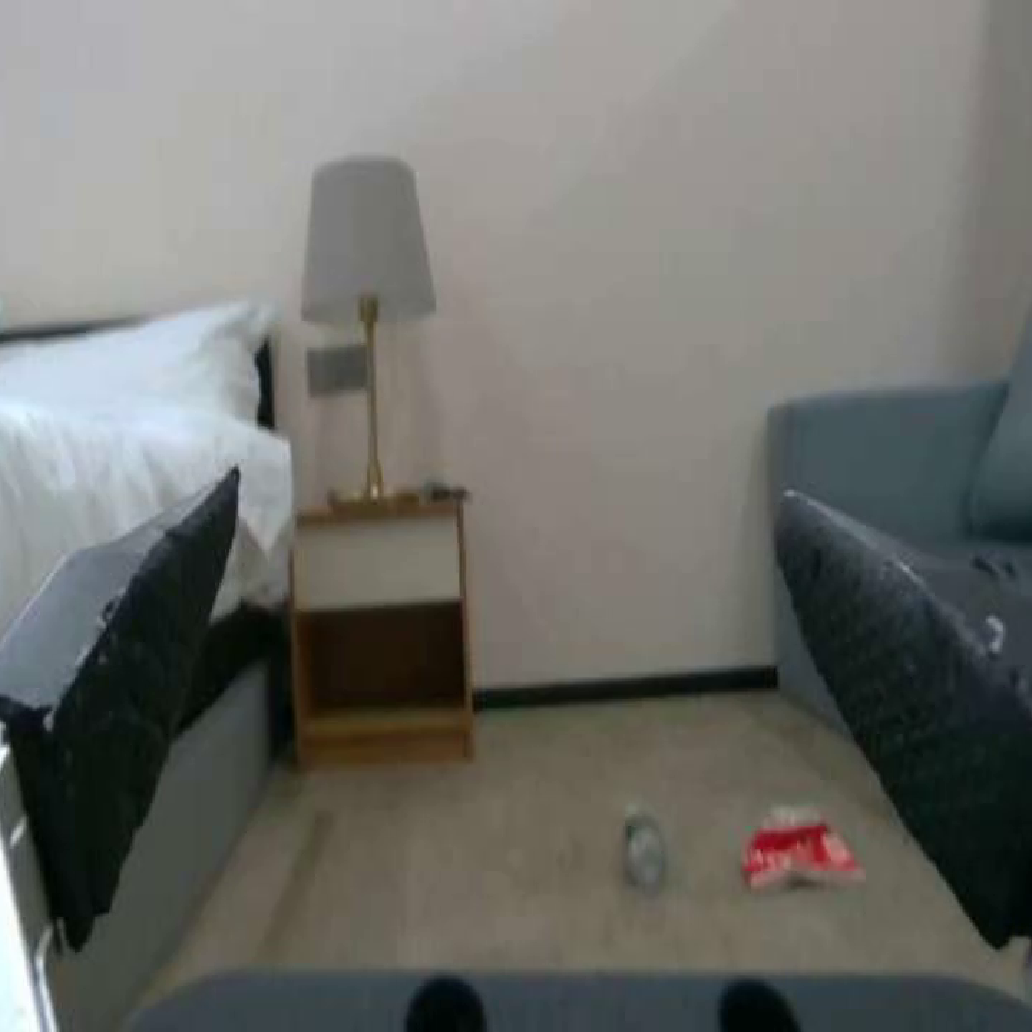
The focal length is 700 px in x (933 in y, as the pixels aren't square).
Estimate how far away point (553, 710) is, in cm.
187.3
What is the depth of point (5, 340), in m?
1.883
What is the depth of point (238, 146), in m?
1.895
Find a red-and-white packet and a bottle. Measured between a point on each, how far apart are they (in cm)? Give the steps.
Red-and-white packet: at (794, 847), depth ≈ 104.1 cm
Bottle: at (647, 857), depth ≈ 104.2 cm
Difference across the image ≈ 22.2 cm
Depth difference = 104.2 - 104.1 = 0.1 cm
Straight-line distance = √(difference across the image² + depth difference²) = √(22.2² + 0.1²) = 22.2 cm
